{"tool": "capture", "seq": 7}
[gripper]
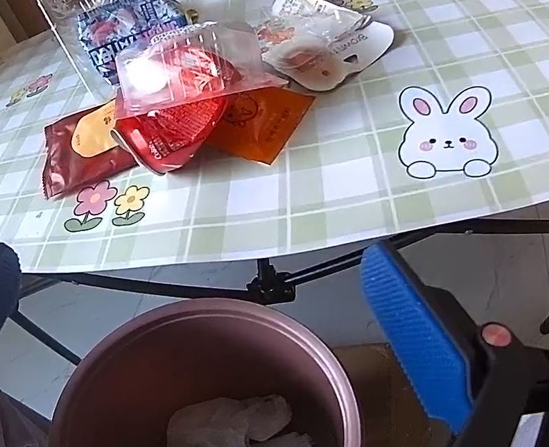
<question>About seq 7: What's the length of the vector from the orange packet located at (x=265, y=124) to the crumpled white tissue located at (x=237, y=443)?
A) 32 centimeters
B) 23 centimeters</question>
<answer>A)</answer>
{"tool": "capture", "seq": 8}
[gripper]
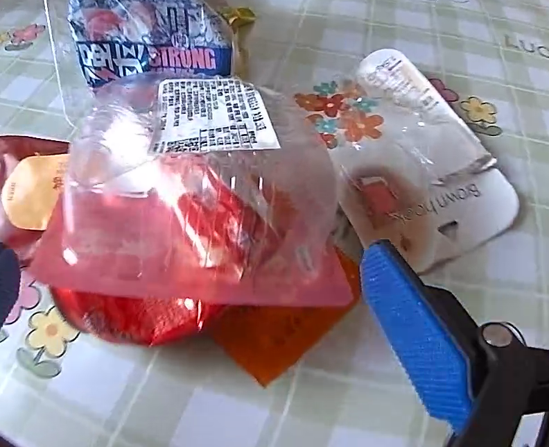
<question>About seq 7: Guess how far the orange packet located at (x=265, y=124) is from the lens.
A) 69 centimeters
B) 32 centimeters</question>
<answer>B)</answer>
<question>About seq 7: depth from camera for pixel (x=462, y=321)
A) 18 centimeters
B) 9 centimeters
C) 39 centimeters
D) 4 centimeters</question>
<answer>B)</answer>
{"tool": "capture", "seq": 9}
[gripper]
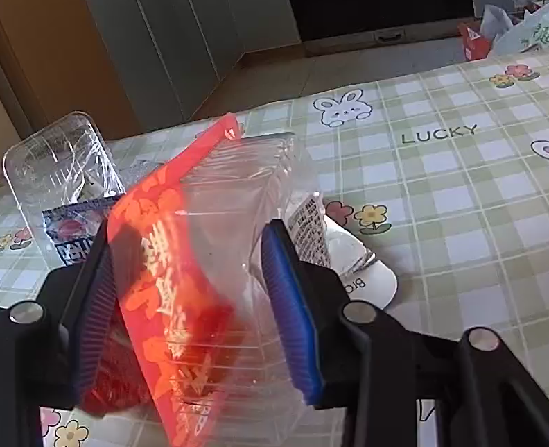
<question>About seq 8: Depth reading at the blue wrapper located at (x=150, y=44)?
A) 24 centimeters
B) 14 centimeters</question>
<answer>A)</answer>
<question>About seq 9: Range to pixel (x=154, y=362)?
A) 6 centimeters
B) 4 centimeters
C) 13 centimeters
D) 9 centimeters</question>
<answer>C)</answer>
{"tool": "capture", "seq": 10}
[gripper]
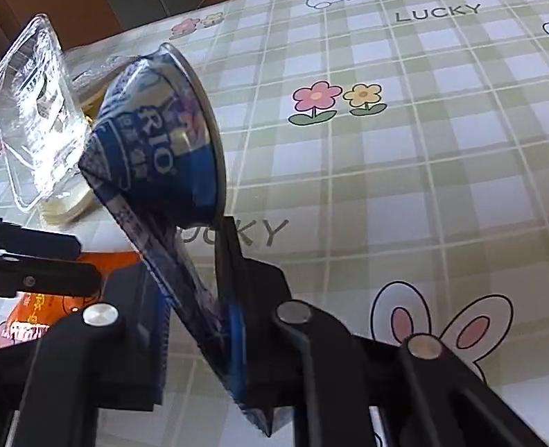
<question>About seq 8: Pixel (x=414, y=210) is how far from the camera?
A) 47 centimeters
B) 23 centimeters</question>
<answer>B)</answer>
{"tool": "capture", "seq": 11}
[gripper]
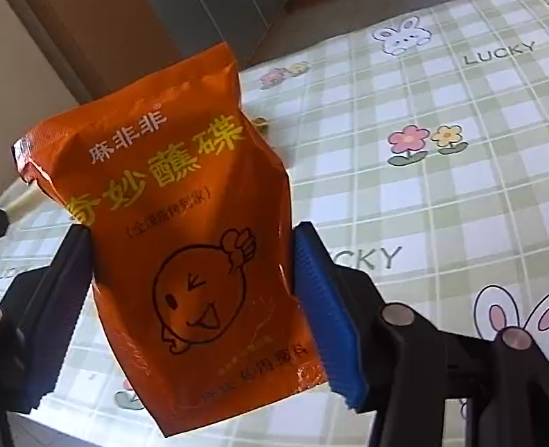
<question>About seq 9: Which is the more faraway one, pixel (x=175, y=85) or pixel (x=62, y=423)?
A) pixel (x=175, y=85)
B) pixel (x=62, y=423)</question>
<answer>A)</answer>
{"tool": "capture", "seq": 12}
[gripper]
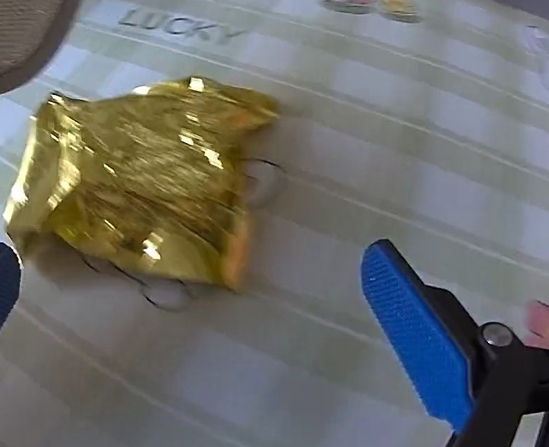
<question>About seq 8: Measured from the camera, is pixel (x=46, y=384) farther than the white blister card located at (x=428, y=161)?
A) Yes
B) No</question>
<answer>B)</answer>
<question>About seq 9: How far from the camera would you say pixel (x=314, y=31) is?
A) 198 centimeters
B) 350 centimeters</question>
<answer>A)</answer>
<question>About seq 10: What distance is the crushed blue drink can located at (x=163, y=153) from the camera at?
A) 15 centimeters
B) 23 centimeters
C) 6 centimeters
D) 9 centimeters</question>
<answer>D)</answer>
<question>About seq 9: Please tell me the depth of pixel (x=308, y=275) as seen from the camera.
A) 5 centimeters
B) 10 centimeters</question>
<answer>B)</answer>
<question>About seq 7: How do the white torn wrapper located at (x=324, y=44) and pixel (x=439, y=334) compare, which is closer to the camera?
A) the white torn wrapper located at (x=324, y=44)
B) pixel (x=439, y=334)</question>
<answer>B)</answer>
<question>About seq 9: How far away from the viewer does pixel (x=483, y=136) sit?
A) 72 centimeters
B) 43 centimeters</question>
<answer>B)</answer>
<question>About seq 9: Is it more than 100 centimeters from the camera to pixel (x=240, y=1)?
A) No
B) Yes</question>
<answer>B)</answer>
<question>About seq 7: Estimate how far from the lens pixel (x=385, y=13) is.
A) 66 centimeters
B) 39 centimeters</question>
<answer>B)</answer>
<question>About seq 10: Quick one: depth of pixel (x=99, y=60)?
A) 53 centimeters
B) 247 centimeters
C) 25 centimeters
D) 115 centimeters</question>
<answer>A)</answer>
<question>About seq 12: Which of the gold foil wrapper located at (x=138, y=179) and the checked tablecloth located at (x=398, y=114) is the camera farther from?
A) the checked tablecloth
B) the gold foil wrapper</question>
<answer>A)</answer>
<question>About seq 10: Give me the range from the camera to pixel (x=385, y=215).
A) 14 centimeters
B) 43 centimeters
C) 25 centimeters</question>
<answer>C)</answer>
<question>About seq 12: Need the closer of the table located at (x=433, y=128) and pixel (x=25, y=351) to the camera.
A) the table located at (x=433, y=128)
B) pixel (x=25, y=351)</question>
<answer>B)</answer>
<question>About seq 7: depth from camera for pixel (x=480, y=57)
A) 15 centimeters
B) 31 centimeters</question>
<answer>B)</answer>
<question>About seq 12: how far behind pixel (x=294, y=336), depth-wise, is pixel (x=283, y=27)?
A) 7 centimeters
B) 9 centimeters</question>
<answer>B)</answer>
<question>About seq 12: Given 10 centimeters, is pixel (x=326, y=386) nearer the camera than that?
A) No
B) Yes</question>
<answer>A)</answer>
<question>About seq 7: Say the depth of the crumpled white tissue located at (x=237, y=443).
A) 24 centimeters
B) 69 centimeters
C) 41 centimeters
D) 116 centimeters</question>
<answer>C)</answer>
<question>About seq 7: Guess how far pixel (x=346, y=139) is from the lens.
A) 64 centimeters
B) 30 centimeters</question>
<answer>B)</answer>
